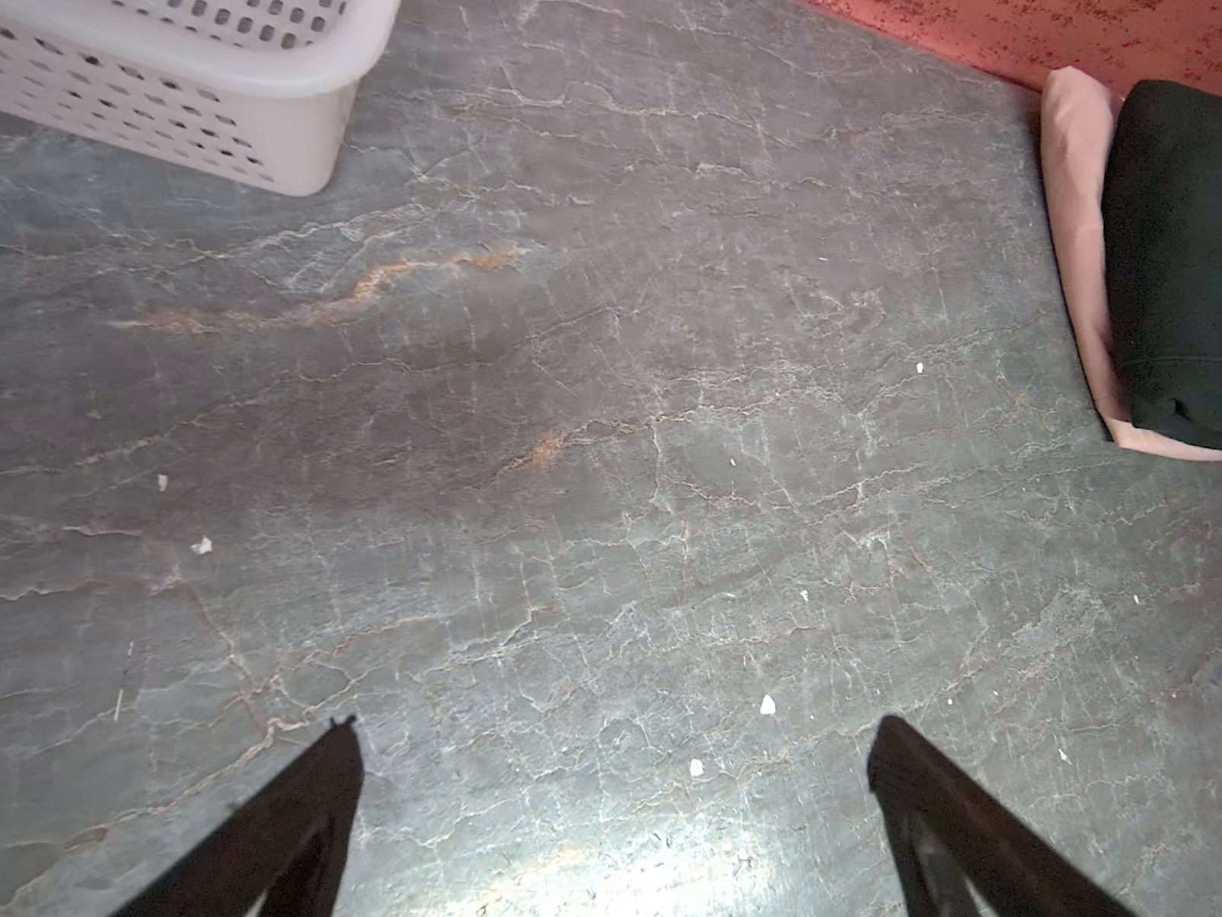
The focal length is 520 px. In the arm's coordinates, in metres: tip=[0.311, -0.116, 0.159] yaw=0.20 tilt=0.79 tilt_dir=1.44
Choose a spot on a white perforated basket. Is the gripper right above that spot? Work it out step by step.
White perforated basket: at (208, 105)
Spot straight below the gripper: (504, 669)
Offset right in the image ≈ -0.120 m
Offset up in the image ≈ 0.180 m
Image right, in the arm's axes = (cos(yaw), sin(yaw)) = (cos(0.20), sin(0.20)) = (0.980, 0.199)
Image up, in the arm's axes = (-sin(yaw), cos(yaw)) = (-0.199, 0.980)
Move = offset right × image right + offset up × image up = -0.120 × (0.980, 0.199) + 0.180 × (-0.199, 0.980) = (-0.153, 0.153) m
Goal = tip + move = (0.311, -0.116) + (-0.153, 0.153) = (0.158, 0.037) m
Distance to move = √((-0.153)² + 0.153²) = 0.216 m
Lined up (within 0.02 m)? 0.216 ≥ 0.02, so no
